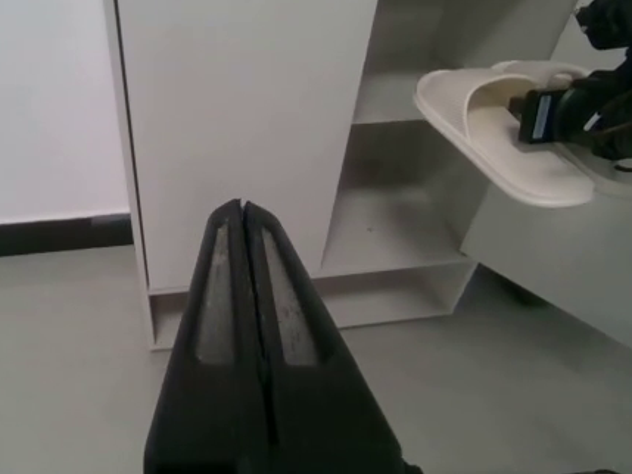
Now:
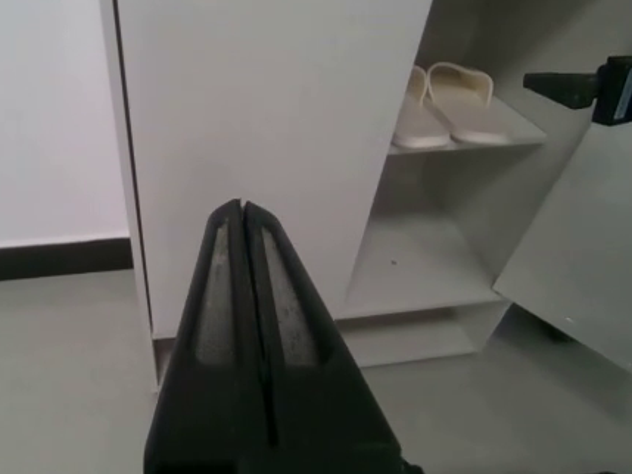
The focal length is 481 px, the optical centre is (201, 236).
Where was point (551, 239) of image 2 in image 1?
[504, 199]
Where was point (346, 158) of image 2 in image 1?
[315, 121]
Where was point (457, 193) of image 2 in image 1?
[426, 167]
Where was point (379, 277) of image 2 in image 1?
[354, 241]
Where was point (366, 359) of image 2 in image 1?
[345, 320]
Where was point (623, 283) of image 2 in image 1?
[564, 233]
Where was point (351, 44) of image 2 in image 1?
[313, 19]
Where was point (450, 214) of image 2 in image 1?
[420, 186]
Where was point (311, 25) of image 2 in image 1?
[279, 3]
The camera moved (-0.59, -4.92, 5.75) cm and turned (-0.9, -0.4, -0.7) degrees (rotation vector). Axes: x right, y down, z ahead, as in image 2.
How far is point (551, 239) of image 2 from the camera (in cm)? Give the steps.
Match in image 1: (504, 199)
Lens distortion: too large to triangulate
Estimated depth ≈ 47.5 cm
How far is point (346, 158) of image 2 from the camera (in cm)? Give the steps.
Match in image 1: (315, 121)
Lens distortion: small
Corrected for the turn = (315, 121) rotated by (0.9, 0.4, 0.7) degrees = (320, 114)
Disparity in y = 114 - 158 = -44 px
Pixels from centre = 114 - 236 = -122 px
Depth = (focal length * move down - pixels from centre * move ahead) / disparity = (481 * (-4.92) - (-122) * 5.75) / (-44) = (-2366.52 - (-701.5)) / (-44) = -1665.02 / (-44) = 37.8 cm
